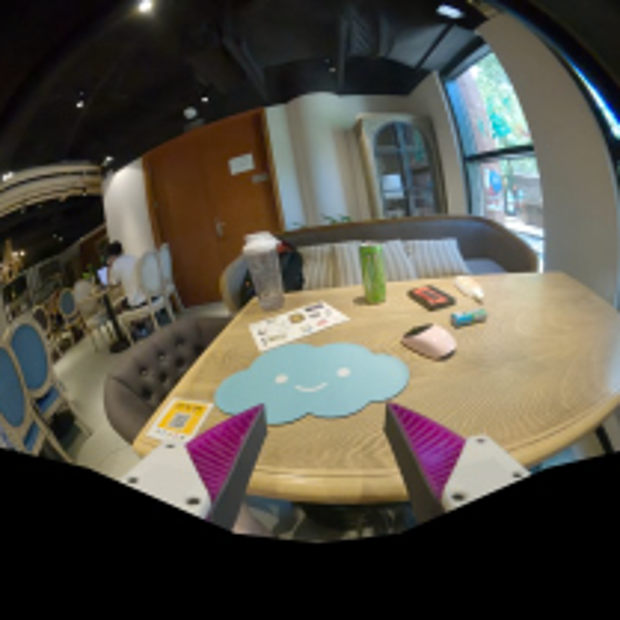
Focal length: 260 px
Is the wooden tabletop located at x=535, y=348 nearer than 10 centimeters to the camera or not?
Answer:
nope
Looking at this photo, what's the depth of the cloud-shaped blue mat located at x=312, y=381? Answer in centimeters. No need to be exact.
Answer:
approx. 41 centimeters
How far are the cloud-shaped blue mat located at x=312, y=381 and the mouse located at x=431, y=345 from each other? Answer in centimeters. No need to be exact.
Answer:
approx. 21 centimeters
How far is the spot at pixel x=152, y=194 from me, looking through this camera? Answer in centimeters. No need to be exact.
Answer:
approx. 290 centimeters
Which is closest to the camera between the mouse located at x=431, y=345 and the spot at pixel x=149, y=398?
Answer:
the mouse located at x=431, y=345
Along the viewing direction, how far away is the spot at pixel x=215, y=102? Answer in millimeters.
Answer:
approx. 2299 millimeters
